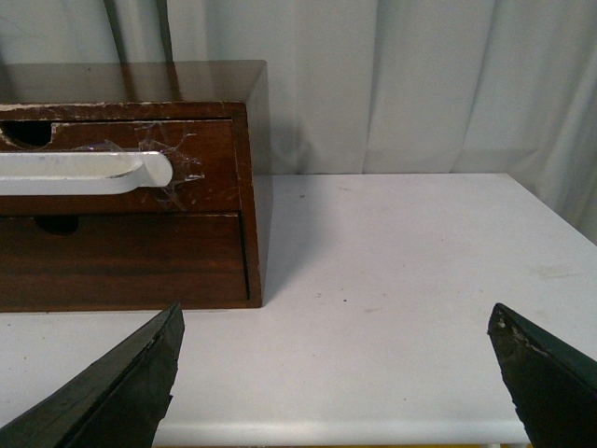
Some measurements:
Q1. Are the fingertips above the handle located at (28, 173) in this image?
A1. No.

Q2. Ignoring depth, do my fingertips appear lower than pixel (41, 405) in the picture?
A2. No.

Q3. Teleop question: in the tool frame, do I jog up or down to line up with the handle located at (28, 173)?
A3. The gripper should go down.

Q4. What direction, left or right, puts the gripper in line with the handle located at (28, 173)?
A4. For the handle located at (28, 173), it's left.

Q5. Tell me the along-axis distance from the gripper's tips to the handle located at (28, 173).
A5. 20.2 centimetres from the fingertips.

